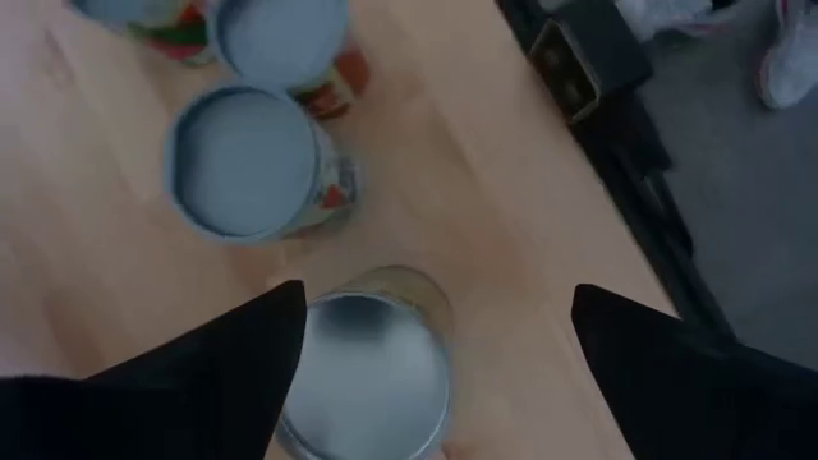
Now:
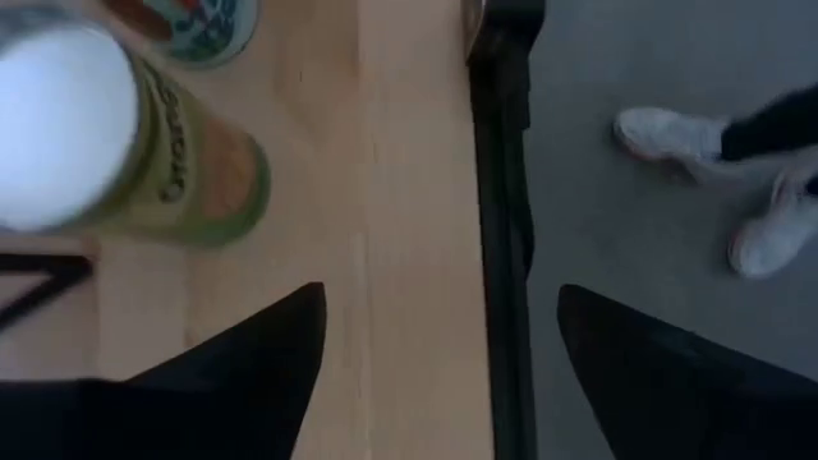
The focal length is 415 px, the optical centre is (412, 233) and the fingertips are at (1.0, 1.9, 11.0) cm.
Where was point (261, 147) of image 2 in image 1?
[421, 271]
